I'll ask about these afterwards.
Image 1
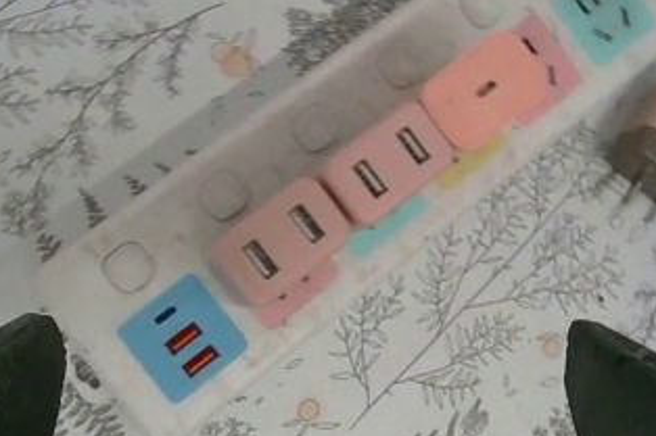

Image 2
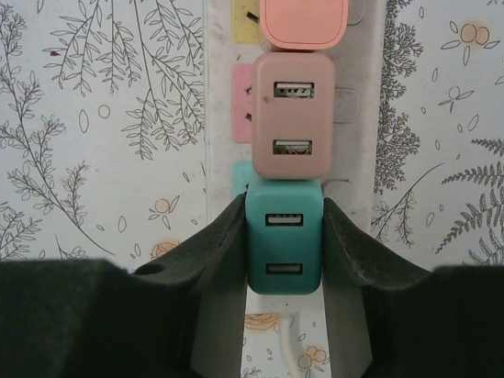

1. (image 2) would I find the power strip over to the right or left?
right
